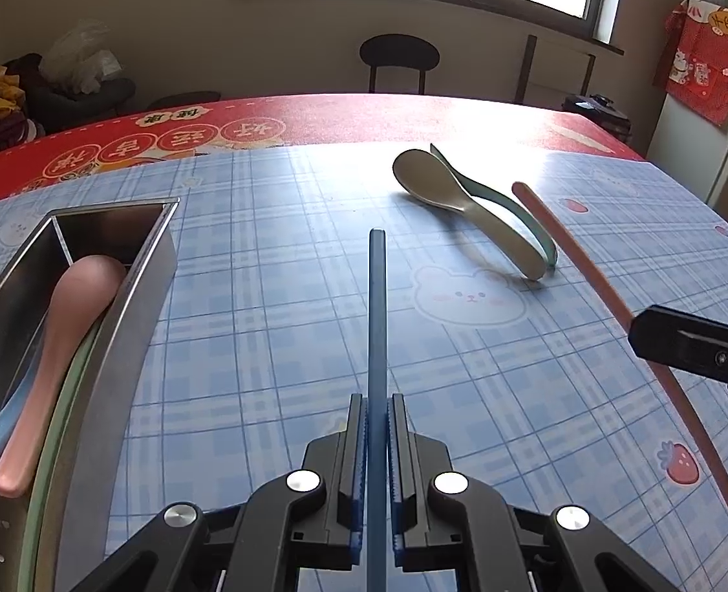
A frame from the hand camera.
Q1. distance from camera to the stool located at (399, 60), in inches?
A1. 42.1 inches.

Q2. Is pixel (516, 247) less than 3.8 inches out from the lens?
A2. No.

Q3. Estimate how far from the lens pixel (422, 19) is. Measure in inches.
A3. 41.9 inches.

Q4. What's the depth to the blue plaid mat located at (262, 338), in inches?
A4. 7.3 inches.

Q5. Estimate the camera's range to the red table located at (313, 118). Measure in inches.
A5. 16.9 inches.

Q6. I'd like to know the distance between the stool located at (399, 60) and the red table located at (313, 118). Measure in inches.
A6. 33.1 inches.

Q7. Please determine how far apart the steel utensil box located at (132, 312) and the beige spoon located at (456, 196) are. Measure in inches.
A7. 8.6 inches.

